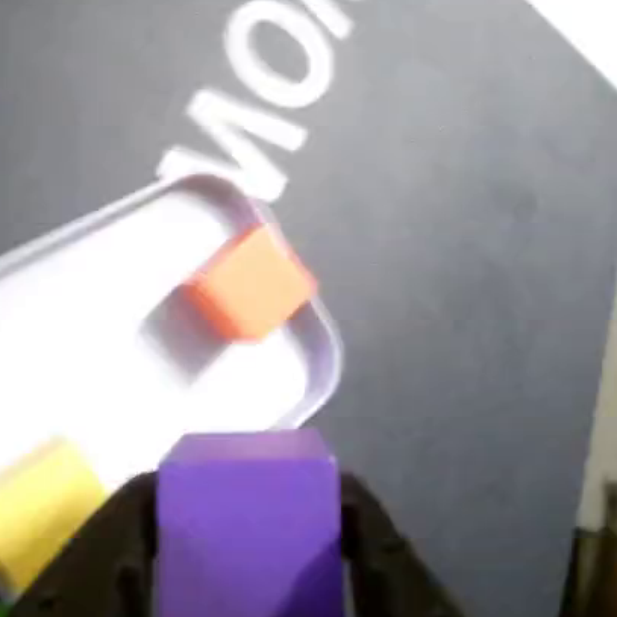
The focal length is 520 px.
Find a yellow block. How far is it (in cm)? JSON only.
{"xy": [32, 510], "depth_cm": 11.6}
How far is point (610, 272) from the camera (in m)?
0.251
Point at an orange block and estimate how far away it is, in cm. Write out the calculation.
Pixel: (253, 282)
Endpoints: (210, 322), (291, 251)
Span in pixels = √((291 - 210)² + (322 - 251)²) = 108 px
Actual span ≈ 3.0 cm
Distance from the camera = focal length × actual span / span in pixels = 520 × 3.0 / 108 = 14.4 cm
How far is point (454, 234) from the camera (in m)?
0.203
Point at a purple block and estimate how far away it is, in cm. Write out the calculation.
Pixel: (250, 563)
Endpoints: (158, 532), (338, 532)
Span in pixels = 338 - 158 = 180 px
Actual span ≈ 3.0 cm
Distance from the camera = focal length × actual span / span in pixels = 520 × 3.0 / 180 = 8.7 cm
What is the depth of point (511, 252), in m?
0.218
